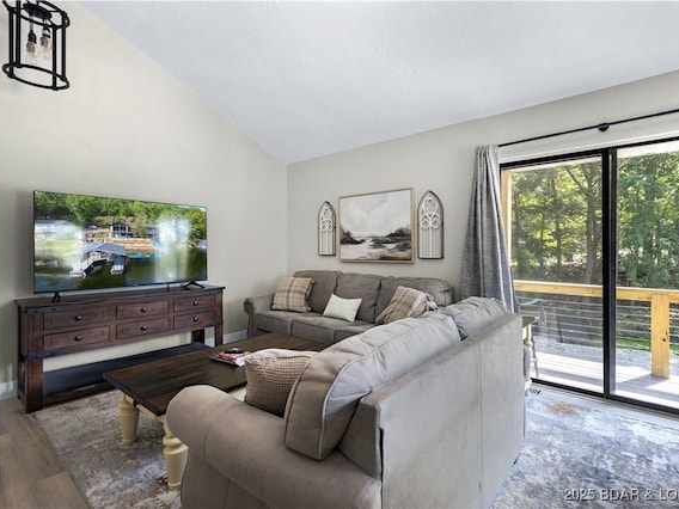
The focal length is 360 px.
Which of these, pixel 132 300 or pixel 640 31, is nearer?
pixel 640 31

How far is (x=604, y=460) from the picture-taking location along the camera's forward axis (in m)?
1.99

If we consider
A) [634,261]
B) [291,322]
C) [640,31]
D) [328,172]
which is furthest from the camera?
[328,172]

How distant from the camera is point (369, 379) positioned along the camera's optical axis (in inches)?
43.0

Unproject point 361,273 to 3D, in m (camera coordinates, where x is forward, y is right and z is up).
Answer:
(4.39, 0.28, -0.23)

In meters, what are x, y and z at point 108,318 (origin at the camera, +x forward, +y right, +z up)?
(3.14, -1.97, -0.55)

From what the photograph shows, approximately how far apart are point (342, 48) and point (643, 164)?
8.30 ft

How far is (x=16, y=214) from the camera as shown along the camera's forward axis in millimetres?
3061

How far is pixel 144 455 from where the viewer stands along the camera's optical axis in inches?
84.4

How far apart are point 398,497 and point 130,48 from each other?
4396 millimetres

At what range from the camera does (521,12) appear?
2239 mm

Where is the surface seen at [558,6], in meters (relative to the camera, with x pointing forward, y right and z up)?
(2.15, 1.35, 1.53)

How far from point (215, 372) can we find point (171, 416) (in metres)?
0.89

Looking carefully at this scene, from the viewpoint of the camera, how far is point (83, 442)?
7.56ft

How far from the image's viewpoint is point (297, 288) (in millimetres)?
4328

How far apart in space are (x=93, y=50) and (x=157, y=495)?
3726 mm

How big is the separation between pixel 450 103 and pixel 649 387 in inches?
112

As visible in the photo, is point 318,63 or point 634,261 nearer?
point 634,261

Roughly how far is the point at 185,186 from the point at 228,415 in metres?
3.38

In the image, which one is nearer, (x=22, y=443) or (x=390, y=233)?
(x=22, y=443)

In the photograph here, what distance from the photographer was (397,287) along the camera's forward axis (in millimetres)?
3653

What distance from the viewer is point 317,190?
15.8 feet

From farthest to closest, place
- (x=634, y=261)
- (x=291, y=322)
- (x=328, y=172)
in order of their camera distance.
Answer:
1. (x=328, y=172)
2. (x=291, y=322)
3. (x=634, y=261)
